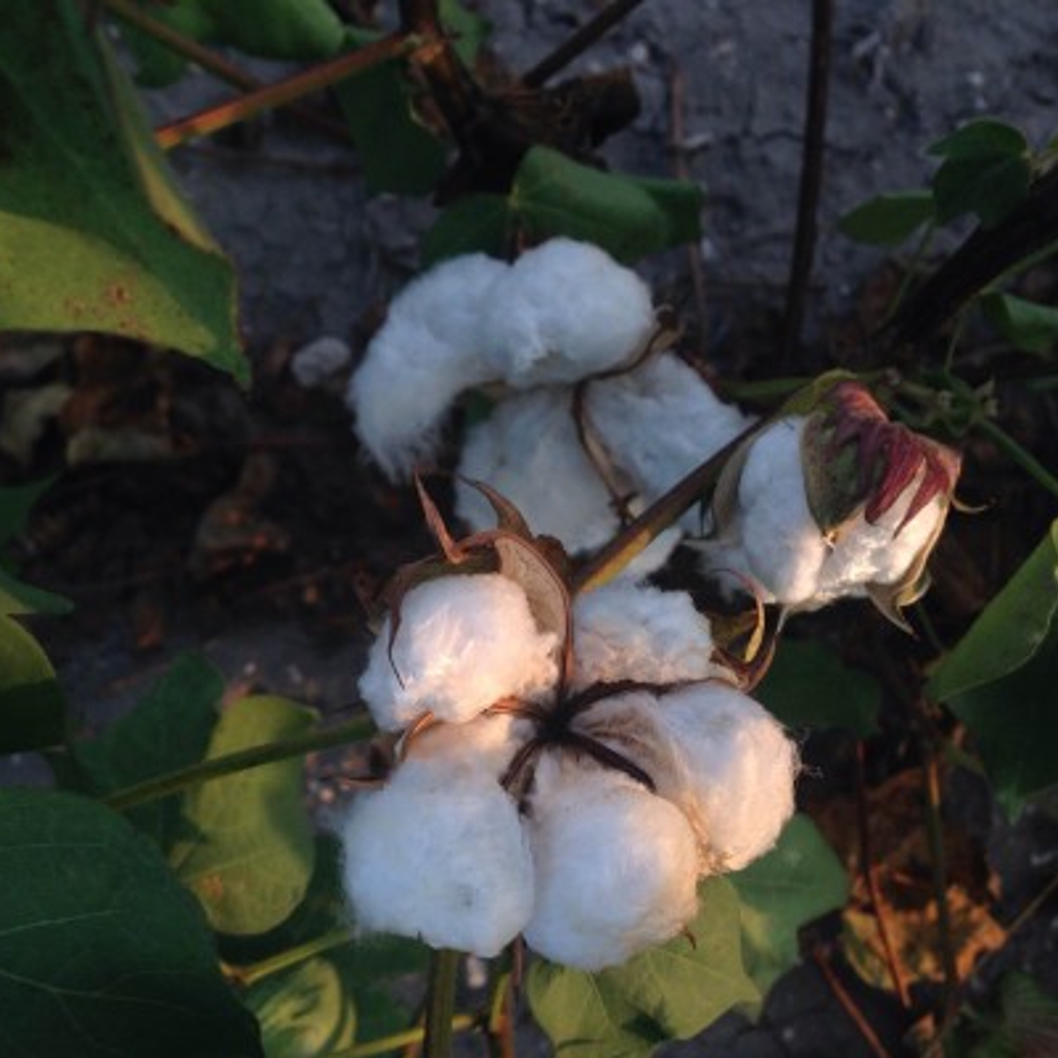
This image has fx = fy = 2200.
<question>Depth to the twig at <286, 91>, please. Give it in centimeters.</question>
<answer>48.6 centimeters</answer>
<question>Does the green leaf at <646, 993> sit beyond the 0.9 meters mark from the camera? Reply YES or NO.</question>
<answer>NO</answer>
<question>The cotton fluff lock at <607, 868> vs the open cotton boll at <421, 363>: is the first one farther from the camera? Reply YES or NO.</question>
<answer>NO</answer>
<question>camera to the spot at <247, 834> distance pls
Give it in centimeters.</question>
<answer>51.9 centimeters</answer>
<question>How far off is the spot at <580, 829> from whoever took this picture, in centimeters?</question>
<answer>39.6 centimeters</answer>
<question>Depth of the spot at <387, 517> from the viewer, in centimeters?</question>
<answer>66.8 centimeters</answer>
